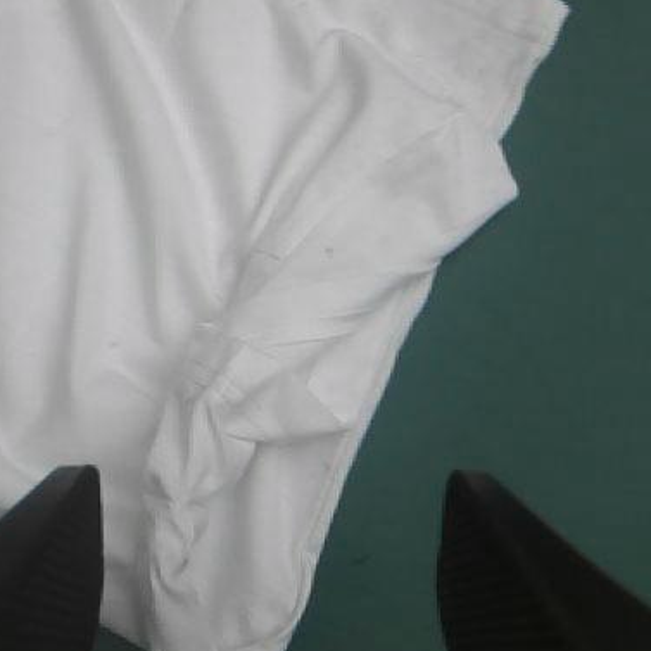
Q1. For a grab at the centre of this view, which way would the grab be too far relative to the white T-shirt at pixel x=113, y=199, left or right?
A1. Right

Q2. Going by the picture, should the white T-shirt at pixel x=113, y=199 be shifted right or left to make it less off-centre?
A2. Right

